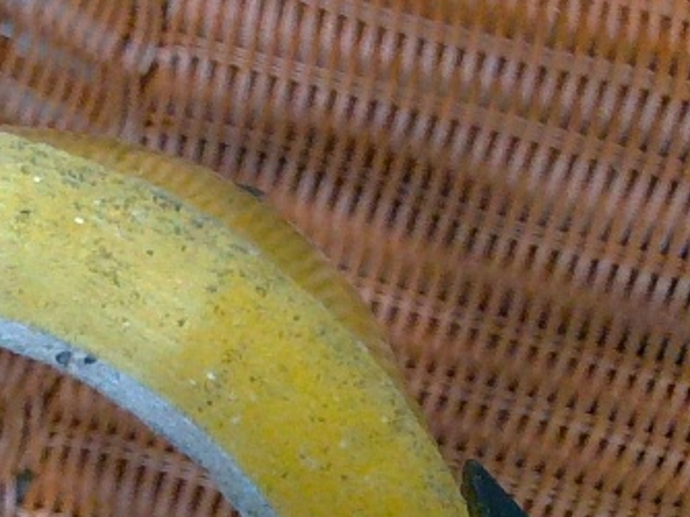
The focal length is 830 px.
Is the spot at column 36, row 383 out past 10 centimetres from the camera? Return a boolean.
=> True
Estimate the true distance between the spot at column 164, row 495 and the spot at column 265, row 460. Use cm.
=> Approximately 14.3 centimetres.
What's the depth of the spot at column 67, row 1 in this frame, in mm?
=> Approximately 185 millimetres.
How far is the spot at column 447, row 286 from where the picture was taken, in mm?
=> Approximately 209 millimetres.
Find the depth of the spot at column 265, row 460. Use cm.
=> Approximately 6.9 centimetres.
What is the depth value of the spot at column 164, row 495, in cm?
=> Approximately 20.0 centimetres.
